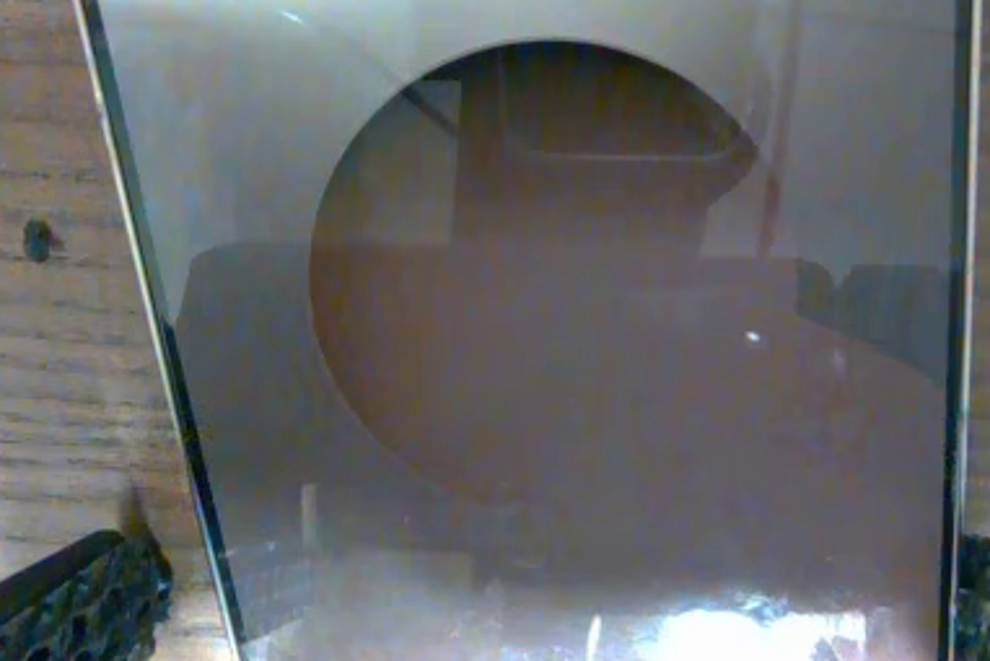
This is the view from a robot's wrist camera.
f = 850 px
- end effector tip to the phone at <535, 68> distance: 56 millimeters.
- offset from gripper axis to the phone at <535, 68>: 1 millimeter to the left / 55 millimeters up.
